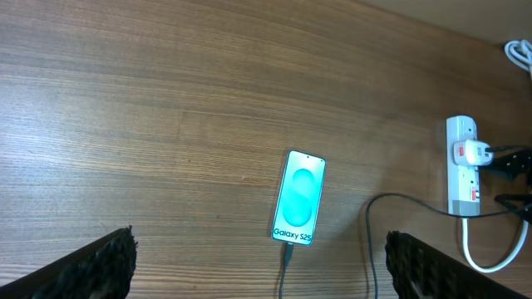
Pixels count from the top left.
the phone width, estimated: 70 millimetres
distance from camera to the phone: 447 millimetres
the phone long side: 144 millimetres
